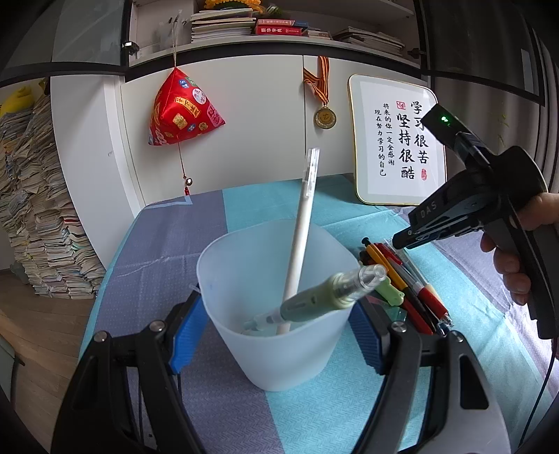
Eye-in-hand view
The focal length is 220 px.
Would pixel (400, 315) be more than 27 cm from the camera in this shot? no
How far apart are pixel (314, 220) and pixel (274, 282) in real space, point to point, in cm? 17.3
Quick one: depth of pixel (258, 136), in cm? 55.4
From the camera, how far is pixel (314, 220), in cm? 29.5
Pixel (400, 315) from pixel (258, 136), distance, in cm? 54.5
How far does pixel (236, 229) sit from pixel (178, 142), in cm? 34.5
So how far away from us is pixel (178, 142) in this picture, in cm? 46.4
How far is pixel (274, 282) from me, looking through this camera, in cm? 13.6
